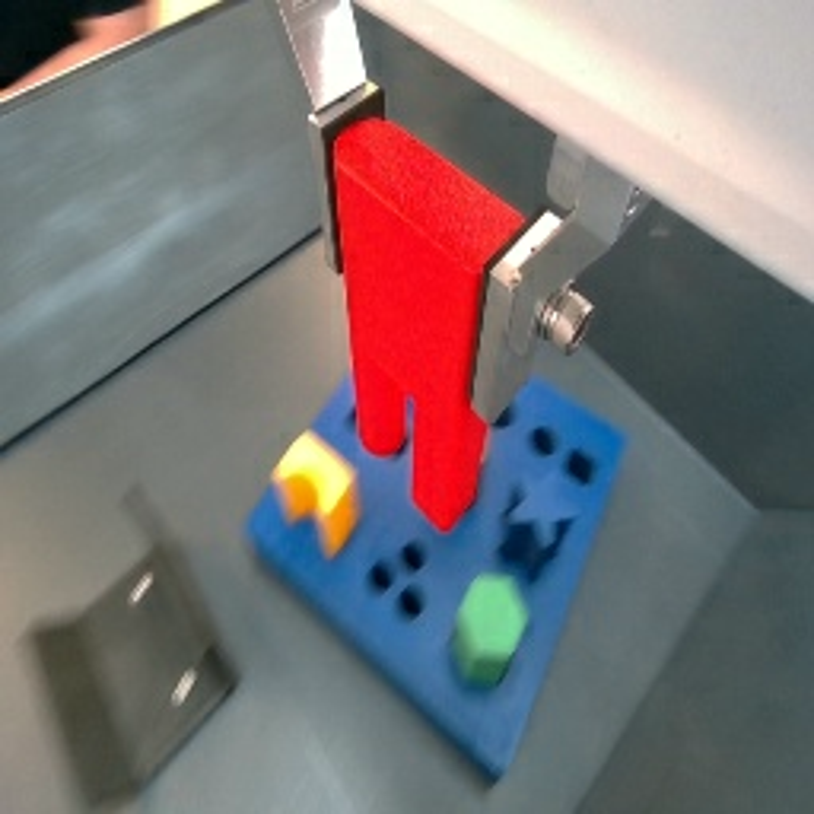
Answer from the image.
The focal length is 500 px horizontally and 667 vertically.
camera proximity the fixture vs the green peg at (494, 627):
the green peg
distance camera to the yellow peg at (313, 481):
0.35 metres
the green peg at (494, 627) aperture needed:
0.04 metres
